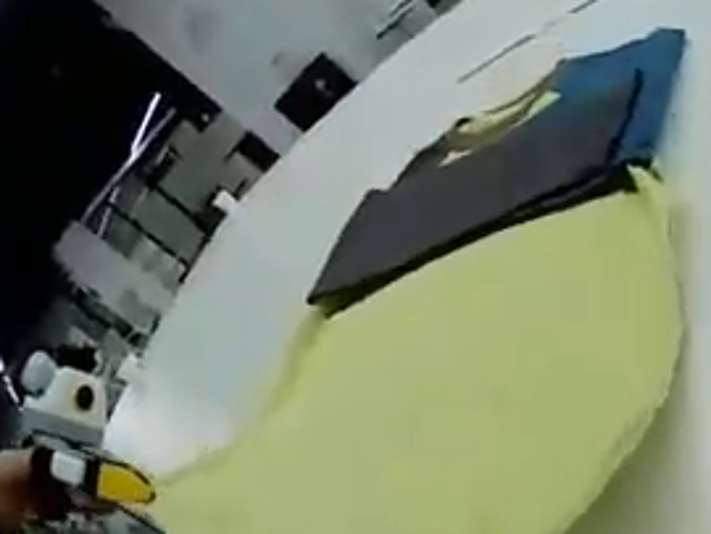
Q: Looking at this photo, what's the depth of pixel (122, 169), in centimeters? Round it.
A: 554 centimeters.
Q: Is pixel (146, 388) further back in the scene than pixel (114, 332)?
A: No
Q: Which object lies further away from the lens, pixel (51, 437) or pixel (256, 61)?
A: The farther one is pixel (256, 61).
Q: Report the point-to-point distance between pixel (51, 437) and pixel (256, 61). I need it in centimeters. Round it.
A: My estimate is 300 centimeters.
